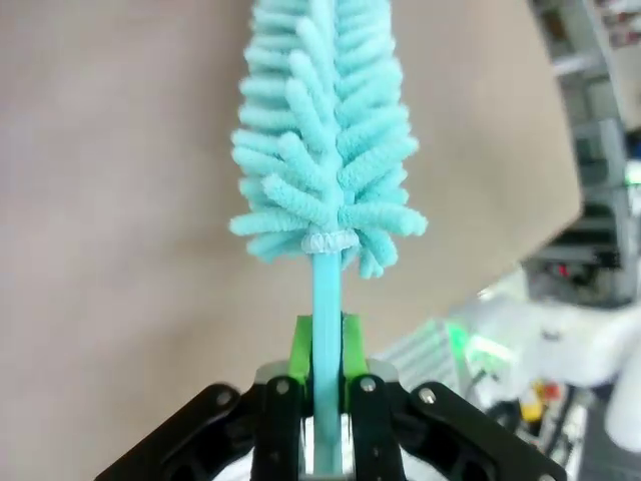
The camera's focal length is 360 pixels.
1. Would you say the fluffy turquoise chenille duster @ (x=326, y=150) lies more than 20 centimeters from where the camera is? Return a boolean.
False
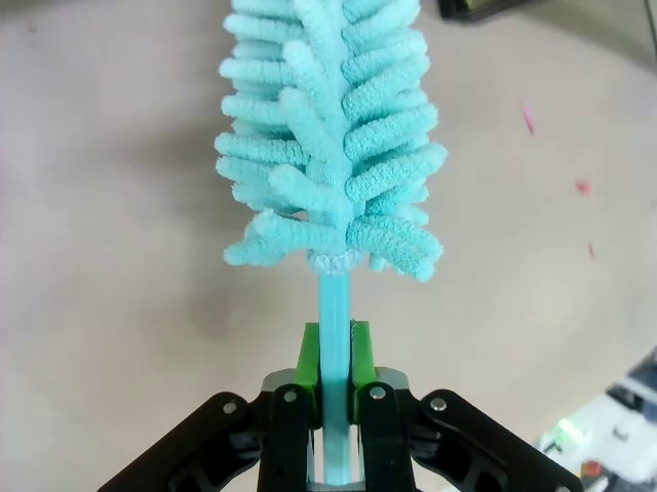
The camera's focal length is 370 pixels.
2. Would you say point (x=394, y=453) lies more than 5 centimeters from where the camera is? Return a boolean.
True
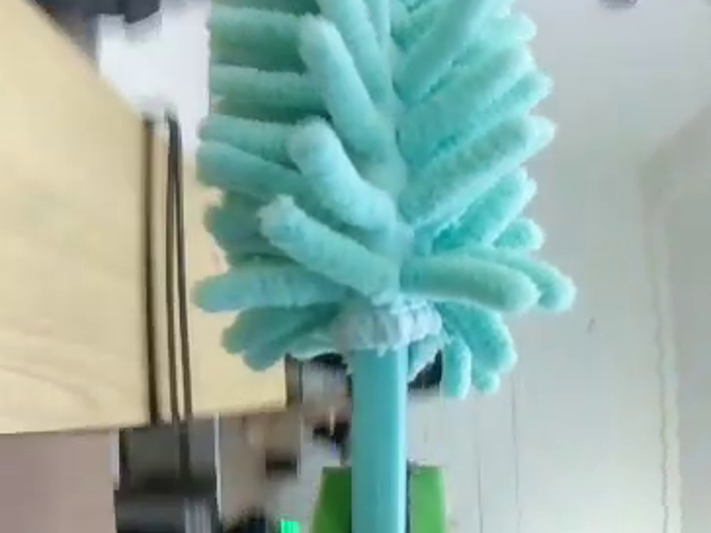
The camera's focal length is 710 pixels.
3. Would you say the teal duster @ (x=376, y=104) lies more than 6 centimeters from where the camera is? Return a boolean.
True
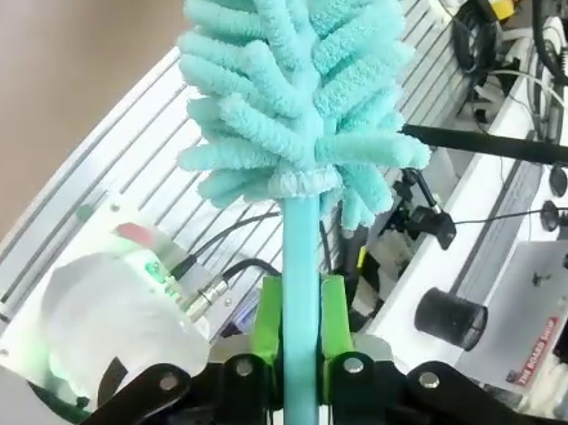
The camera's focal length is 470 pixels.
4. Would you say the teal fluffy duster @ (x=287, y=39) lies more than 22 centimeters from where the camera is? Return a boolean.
False
